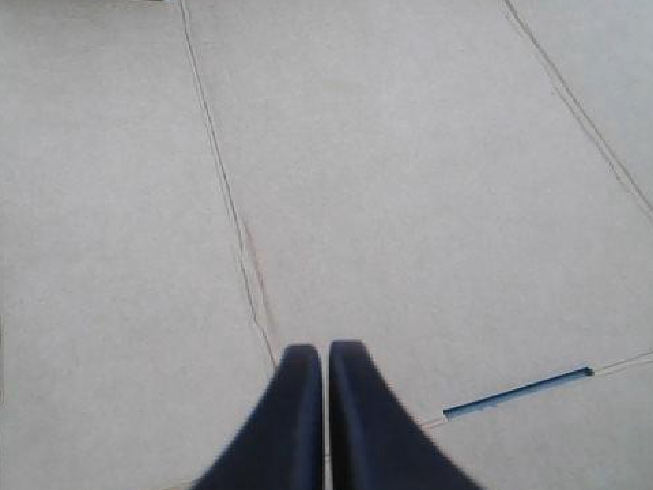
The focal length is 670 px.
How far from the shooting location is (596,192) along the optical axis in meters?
0.308

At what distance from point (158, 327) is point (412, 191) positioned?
0.425ft

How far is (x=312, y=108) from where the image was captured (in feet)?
1.134

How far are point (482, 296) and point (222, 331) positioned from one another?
11.0 cm

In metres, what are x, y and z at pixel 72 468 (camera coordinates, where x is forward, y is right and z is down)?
(0.256, -0.095, 0.083)

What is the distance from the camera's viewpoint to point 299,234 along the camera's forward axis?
30.5 cm

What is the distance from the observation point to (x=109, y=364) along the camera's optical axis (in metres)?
0.277

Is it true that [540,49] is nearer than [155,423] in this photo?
No

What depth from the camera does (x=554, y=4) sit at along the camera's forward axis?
37.5 centimetres

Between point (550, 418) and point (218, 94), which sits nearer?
point (550, 418)

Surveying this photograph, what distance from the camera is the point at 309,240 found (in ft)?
0.995

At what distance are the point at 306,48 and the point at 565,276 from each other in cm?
18.5

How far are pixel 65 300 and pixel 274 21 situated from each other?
0.644 ft

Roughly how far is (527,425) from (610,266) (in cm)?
8.1

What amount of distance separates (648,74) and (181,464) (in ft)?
0.950

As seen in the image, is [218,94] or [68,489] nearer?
[68,489]

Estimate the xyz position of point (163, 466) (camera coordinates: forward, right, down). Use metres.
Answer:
(0.254, -0.060, 0.082)

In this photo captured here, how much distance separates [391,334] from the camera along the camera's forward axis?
27.7 centimetres

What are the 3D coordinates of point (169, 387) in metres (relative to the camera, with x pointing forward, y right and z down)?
(0.270, -0.062, 0.056)

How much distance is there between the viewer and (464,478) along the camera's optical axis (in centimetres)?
7.7

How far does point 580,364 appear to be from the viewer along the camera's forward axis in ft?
0.876
